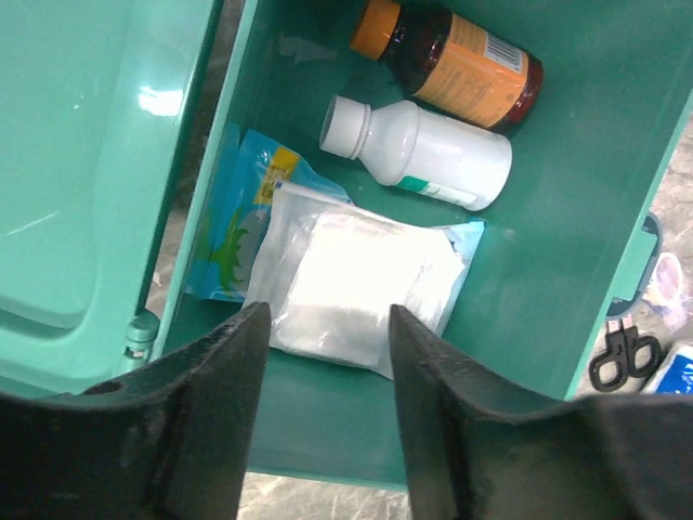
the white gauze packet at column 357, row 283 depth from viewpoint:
22.5 cm.
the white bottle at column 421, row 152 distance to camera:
21.4 cm.
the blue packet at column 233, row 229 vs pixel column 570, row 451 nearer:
Pixel column 570, row 451.
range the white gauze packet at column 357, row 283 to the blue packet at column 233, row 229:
7.3 cm.
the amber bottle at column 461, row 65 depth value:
20.9 cm.
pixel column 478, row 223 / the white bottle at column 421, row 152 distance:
6.1 cm.
